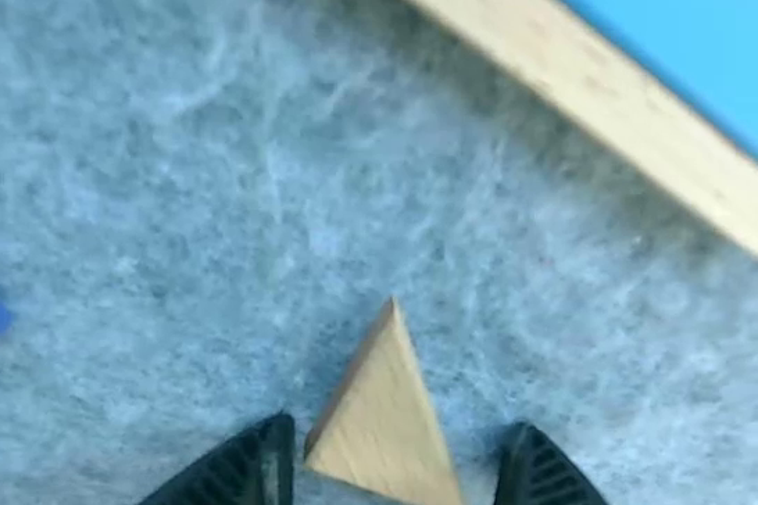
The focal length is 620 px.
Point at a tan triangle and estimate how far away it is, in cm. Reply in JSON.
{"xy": [376, 440], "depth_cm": 10.6}
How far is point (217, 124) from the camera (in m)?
0.09
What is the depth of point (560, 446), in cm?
11.6
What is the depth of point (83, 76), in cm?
8.5
